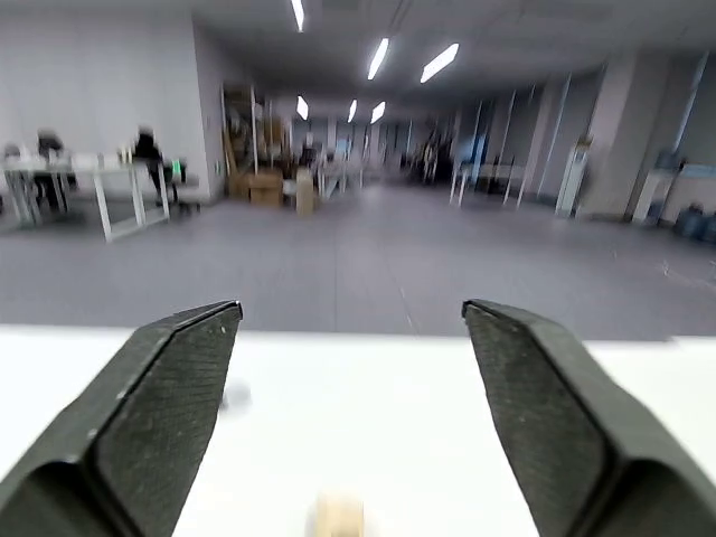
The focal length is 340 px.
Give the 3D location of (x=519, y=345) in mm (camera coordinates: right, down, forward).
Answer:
(34, 12, 71)

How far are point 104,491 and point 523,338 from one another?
0.078 m

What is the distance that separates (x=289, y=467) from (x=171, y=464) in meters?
0.283

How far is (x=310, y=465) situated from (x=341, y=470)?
0.030m

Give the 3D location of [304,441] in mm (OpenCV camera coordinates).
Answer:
(-52, 156, 348)

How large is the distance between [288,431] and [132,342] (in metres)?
0.322

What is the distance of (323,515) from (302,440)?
96mm

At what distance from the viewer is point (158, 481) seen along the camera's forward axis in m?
0.064

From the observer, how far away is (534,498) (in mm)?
67

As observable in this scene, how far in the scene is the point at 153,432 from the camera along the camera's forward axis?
63 mm

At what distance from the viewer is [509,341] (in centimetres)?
7.5

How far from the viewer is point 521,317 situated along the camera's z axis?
0.244ft

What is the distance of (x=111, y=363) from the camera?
64mm

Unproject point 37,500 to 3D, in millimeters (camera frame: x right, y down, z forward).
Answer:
(-43, 29, 45)

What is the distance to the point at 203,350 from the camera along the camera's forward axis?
3.20 inches

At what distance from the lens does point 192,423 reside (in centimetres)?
7.6

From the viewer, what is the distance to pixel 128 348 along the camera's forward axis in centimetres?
6.7

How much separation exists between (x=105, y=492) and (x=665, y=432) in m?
0.084
